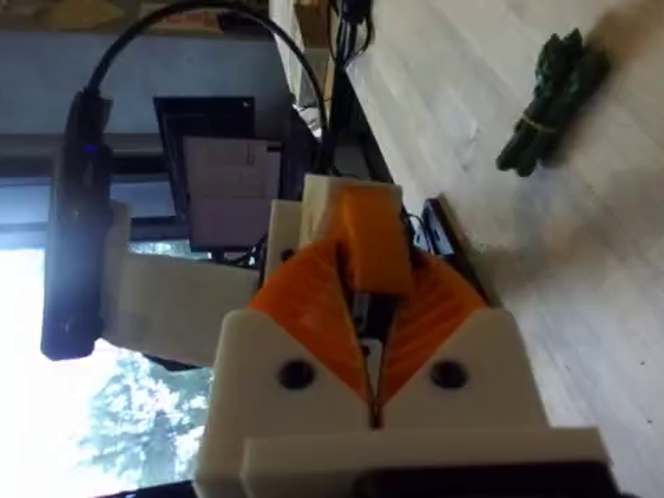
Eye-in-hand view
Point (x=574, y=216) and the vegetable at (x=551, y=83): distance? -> 82 millimetres
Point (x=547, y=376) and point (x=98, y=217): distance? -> 303 millimetres
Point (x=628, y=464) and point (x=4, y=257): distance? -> 3470 millimetres
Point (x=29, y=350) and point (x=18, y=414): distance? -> 337 millimetres
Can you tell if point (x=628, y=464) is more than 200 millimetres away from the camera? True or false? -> true
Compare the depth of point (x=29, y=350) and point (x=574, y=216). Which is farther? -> point (x=29, y=350)
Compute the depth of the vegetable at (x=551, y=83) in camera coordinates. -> 286 millimetres
